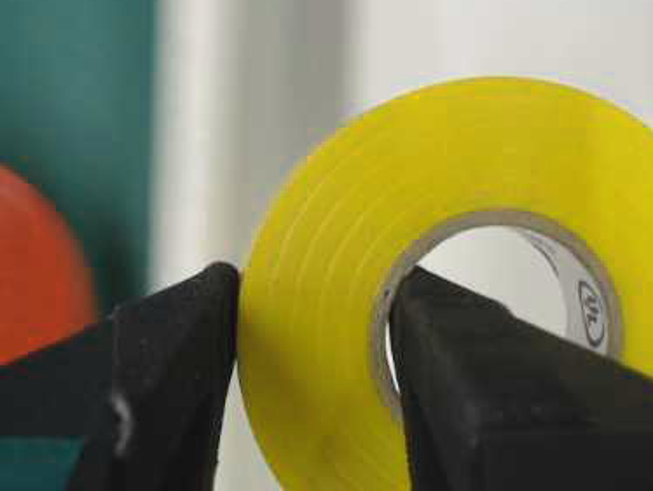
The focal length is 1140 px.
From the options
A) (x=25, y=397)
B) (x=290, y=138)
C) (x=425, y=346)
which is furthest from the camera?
(x=290, y=138)

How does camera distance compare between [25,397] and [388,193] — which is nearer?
[25,397]

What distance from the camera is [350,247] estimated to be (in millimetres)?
135

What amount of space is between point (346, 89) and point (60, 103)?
61 mm

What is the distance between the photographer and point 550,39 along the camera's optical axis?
259 millimetres

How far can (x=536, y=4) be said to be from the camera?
0.259 meters

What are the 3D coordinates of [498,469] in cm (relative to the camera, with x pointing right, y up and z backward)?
(1.3, -1.7, -8.8)

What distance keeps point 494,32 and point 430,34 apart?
15 millimetres

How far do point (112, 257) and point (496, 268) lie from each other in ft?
0.276

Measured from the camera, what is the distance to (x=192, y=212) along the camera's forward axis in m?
0.202

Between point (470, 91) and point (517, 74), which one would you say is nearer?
point (470, 91)

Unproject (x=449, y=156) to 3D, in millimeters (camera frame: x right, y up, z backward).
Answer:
(15, 11, -134)

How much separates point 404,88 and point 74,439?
0.176 metres

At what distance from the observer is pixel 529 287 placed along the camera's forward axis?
254 millimetres

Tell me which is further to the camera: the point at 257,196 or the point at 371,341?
the point at 257,196

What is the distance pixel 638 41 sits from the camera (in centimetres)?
26.3

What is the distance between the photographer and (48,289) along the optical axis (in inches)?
8.60

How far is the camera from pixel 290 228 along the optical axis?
0.135m

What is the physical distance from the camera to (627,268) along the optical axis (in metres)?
0.137

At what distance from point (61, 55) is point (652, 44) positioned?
0.134m

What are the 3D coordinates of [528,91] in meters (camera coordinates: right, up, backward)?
(0.024, 0.018, -0.133)

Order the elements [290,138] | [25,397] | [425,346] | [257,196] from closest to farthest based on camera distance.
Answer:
[25,397] < [425,346] < [257,196] < [290,138]

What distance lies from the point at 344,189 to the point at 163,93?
0.386ft
